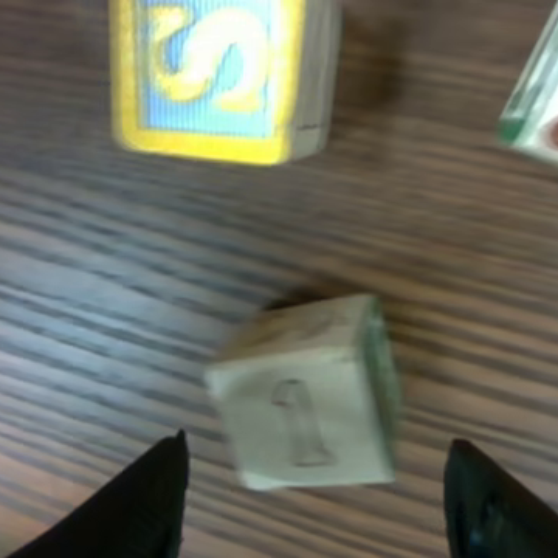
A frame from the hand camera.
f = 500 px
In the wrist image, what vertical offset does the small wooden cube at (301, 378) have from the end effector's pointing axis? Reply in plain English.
In the tool frame, the up-or-down offset from the tool line to the small wooden cube at (301, 378) is 0.6 in up.
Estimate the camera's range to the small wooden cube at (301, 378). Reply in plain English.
The estimated depth of the small wooden cube at (301, 378) from the camera is 3.7 in.
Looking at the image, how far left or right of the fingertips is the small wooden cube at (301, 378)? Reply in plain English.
The horizontal offset in the image from the tool tip to the small wooden cube at (301, 378) is 0.1 in to the left.
